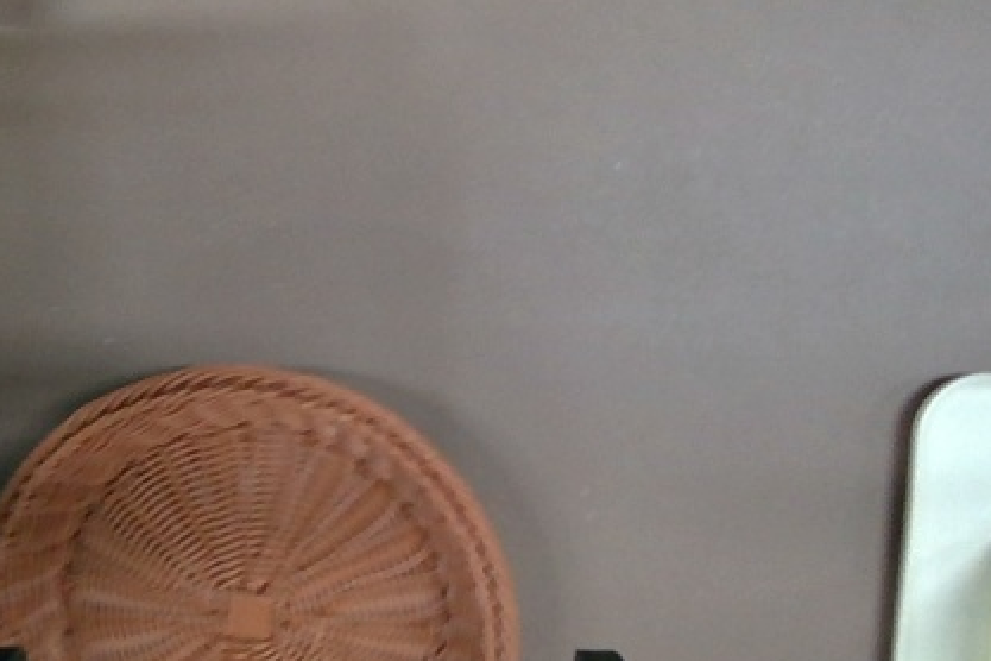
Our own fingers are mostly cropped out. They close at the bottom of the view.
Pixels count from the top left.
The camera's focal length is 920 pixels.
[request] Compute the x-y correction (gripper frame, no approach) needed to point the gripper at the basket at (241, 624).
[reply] Left: 0.063 m; down: 0.152 m
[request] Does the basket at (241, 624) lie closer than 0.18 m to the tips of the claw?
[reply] No
